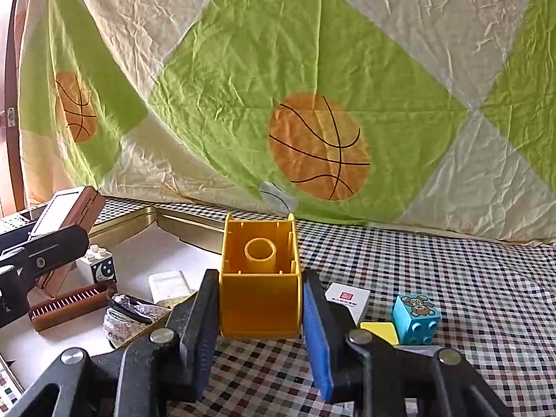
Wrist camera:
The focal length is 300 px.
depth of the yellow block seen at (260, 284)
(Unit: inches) 4.4 inches
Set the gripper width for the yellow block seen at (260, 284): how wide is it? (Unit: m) 0.031 metres
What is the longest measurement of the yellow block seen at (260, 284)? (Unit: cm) 5.1 centimetres
